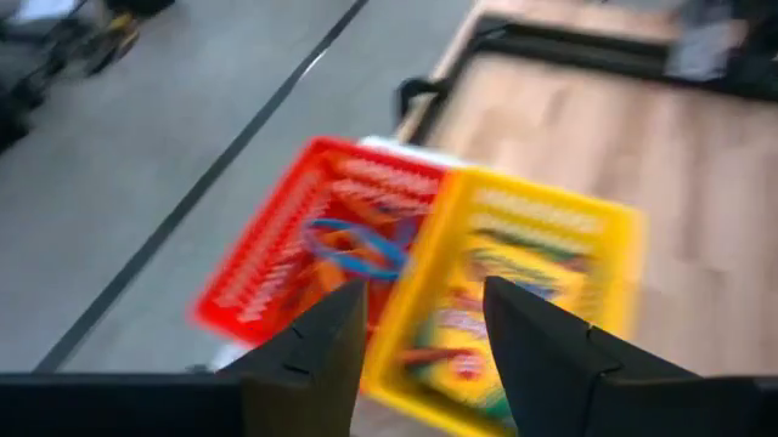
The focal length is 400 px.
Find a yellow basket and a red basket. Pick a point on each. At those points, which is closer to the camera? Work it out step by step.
Yellow basket: at (576, 223), depth ≈ 24.5 cm
Red basket: at (358, 188), depth ≈ 30.1 cm
Compare the depths: 24.5 < 30.1
Closer to the camera: yellow basket
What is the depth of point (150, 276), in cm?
149.3
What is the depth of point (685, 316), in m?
0.381
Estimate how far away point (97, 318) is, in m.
1.420
